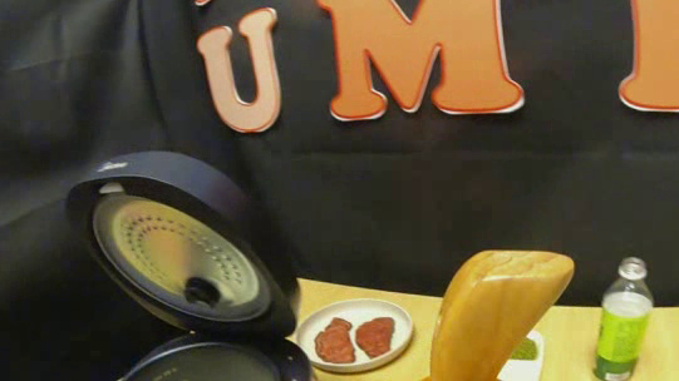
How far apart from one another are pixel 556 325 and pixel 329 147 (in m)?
0.556

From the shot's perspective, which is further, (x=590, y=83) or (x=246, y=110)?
(x=246, y=110)

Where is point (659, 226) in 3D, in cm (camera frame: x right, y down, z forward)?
(48.9, 6.3, 47.6)

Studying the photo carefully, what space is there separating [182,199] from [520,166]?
508 mm

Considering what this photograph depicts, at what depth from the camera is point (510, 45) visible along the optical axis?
54.0 centimetres

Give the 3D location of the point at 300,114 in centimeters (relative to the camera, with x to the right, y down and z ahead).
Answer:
(-8.4, -17.3, 80.6)

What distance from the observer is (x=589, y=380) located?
387 mm

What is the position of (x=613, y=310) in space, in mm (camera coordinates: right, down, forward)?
(286, 150, 341)

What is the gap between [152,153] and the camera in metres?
0.303

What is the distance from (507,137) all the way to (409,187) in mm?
209

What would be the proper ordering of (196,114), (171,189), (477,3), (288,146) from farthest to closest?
1. (196,114)
2. (288,146)
3. (477,3)
4. (171,189)

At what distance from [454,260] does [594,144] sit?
348 mm

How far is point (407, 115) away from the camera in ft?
2.224

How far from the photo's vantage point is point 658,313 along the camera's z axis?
463mm

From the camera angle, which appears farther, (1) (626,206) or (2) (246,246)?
(1) (626,206)

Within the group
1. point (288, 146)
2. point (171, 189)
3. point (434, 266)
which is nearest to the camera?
point (171, 189)

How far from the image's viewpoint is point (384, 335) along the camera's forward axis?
0.605m

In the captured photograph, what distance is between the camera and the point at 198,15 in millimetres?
903

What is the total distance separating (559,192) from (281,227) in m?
0.623

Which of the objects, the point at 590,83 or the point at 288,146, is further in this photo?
the point at 288,146

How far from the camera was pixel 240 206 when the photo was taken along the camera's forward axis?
30.4cm

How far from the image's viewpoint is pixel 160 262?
376 mm

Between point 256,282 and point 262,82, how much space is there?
0.610 metres
